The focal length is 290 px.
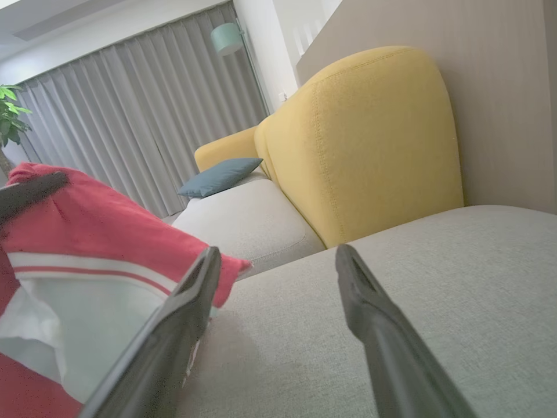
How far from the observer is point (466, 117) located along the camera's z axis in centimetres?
57.6

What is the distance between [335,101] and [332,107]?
10 mm

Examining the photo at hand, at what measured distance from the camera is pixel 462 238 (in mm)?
390

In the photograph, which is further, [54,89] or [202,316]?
[54,89]

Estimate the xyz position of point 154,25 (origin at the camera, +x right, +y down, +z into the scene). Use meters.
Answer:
(-1.406, -2.065, 3.321)

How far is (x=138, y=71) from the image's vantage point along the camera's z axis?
11.256 ft

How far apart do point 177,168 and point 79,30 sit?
1.811 m

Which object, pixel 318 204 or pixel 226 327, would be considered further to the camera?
pixel 318 204

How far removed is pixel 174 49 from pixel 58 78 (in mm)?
1394

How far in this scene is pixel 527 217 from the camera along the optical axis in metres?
0.404

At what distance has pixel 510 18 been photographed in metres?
0.435

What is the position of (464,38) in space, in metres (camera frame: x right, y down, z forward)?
(0.335, -0.307, 0.532)

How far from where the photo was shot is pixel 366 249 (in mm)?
443

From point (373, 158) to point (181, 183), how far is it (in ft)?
11.397

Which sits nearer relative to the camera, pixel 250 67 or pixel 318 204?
pixel 318 204

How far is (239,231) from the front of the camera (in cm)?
78.9

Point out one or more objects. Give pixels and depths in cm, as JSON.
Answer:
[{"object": "hanging cloth", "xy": [94, 231], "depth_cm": 21.2}]

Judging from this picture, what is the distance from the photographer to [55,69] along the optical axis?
130.66 inches
